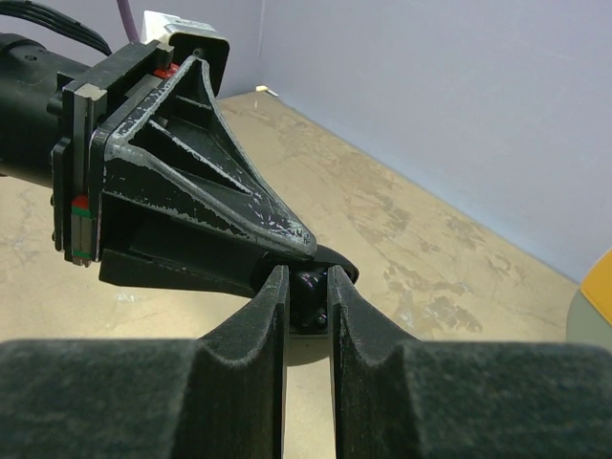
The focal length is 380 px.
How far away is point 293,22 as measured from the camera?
705 millimetres

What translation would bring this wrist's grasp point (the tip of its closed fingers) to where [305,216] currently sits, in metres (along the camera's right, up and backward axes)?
(-0.008, 0.040, -0.363)

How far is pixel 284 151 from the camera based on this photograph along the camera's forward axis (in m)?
0.628

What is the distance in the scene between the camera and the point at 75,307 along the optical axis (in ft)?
1.172

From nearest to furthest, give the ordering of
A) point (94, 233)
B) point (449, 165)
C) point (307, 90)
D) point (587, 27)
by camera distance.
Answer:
1. point (94, 233)
2. point (587, 27)
3. point (449, 165)
4. point (307, 90)

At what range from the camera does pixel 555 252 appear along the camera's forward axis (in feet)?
1.772

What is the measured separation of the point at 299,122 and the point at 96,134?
621 millimetres

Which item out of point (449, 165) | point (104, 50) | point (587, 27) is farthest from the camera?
point (449, 165)

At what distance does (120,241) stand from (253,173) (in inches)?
2.40

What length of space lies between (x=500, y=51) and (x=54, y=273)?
0.595m

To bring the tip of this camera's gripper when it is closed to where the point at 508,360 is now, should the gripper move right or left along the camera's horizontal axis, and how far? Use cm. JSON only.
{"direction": "right", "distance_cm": 1.9}

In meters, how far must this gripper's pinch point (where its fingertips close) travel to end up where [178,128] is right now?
0.088

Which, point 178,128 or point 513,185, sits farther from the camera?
point 513,185

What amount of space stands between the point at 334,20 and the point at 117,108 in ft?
1.991

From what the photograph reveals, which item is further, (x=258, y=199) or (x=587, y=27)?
(x=587, y=27)

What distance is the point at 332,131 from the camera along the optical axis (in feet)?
2.432

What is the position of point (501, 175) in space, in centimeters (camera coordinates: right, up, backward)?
(28.0, 8.7, -55.2)

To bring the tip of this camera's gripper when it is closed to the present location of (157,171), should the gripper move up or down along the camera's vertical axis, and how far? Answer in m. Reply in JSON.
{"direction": "up", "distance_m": 0.037}

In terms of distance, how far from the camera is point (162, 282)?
158 mm

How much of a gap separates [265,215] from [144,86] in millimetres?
73

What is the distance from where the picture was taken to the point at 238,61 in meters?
0.766

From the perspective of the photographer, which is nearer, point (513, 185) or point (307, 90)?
point (513, 185)

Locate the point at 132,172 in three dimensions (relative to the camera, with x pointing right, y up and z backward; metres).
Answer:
(-0.060, 0.021, -0.125)

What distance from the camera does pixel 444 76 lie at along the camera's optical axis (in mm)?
554

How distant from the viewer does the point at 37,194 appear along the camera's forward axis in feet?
1.499

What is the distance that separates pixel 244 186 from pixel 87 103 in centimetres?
6.2

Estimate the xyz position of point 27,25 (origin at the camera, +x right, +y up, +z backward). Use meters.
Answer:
(-0.375, 0.275, -0.489)
